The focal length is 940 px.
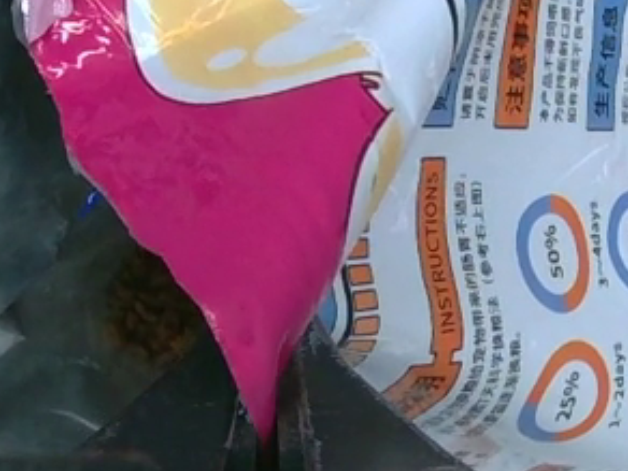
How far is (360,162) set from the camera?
0.117 meters

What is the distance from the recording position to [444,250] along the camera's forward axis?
15.8 cm

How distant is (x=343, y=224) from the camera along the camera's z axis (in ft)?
0.376

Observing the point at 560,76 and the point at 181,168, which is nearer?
the point at 181,168

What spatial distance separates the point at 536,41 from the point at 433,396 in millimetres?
66

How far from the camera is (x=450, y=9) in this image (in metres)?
0.127

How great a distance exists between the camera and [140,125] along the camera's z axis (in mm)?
110

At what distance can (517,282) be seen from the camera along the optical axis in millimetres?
166

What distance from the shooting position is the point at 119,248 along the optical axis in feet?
0.453

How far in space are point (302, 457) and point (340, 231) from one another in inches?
1.48

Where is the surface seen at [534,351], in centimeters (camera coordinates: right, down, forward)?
(3.8, 2.0, 16.7)

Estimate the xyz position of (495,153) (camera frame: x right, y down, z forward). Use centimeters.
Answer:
(3.2, -1.5, 16.6)

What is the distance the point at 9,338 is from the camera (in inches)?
5.41

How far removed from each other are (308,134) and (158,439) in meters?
0.045

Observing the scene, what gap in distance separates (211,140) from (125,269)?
34 mm

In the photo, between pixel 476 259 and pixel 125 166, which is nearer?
pixel 125 166

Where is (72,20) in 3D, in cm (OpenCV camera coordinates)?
(-3.0, -2.7, 11.3)

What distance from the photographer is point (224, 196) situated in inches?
4.32
